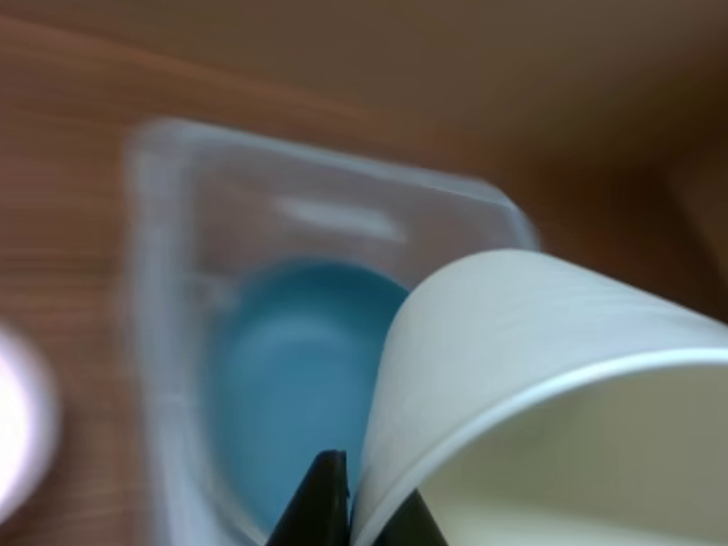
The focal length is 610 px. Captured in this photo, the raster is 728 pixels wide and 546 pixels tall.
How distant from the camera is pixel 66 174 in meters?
0.420

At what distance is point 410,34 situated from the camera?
575 millimetres

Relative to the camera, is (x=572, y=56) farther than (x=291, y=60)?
Yes

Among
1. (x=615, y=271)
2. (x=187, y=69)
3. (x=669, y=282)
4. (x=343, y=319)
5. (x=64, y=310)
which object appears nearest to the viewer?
(x=64, y=310)

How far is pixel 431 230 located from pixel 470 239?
0.043 meters

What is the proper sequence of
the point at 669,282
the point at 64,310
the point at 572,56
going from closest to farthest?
the point at 64,310
the point at 572,56
the point at 669,282

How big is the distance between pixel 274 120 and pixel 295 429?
12.06 inches

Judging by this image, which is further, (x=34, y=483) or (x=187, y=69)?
(x=187, y=69)

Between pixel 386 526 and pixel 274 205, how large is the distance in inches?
12.77

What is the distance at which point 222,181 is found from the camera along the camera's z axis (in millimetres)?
352

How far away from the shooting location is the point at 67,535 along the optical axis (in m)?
0.313

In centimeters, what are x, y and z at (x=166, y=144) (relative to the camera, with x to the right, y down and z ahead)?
(-10.0, -6.5, 30.4)

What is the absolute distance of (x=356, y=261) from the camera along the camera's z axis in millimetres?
446

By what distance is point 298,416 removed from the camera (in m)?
0.385

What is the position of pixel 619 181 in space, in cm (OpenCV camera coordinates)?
(38.0, -13.6, 89.9)

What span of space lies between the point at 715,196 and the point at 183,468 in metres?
0.967

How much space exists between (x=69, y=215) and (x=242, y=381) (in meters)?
0.166

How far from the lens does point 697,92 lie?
2.487 feet

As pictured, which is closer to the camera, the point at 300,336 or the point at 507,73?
the point at 300,336

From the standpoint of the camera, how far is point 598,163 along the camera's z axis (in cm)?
85.5

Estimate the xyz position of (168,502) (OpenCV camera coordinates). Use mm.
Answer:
(-105, 123, 324)

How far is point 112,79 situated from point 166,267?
0.948 ft

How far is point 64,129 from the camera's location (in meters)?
0.438
